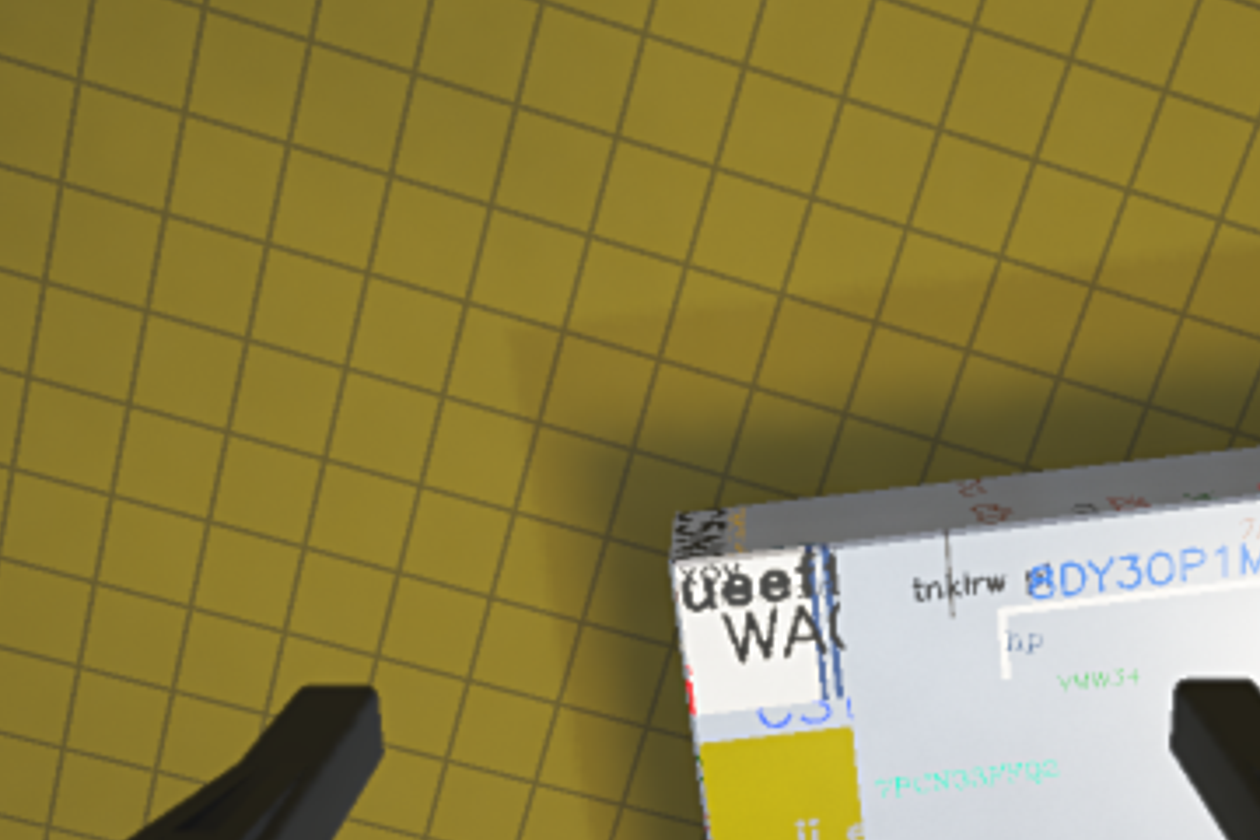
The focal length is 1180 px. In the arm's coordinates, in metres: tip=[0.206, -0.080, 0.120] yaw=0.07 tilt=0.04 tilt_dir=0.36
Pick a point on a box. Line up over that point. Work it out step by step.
Box: pixel (1023, 715)
Going straight down, the gripper lands at: (753, 447)
Offset right in the image ≈ 0.041 m
Offset up in the image ≈ -0.038 m
Image right, in the arm's axes = (cos(yaw), sin(yaw)) = (cos(0.07), sin(0.07)) = (0.998, 0.070)
Image up, in the arm's axes = (-sin(yaw), cos(yaw)) = (-0.070, 0.998)
Move = offset right · image right + offset up · image up = 0.041 · (0.998, 0.070) + (-0.038) · (-0.070, 0.998) = (0.044, -0.035) m
New position = tip + move = (0.206, -0.080) + (0.044, -0.035) = (0.250, -0.115) m
Distance to move = √(0.044² + (-0.035)²) = 0.056 m
Lined up before the move (within 0.02 m)? 0.056 ≥ 0.02, so no
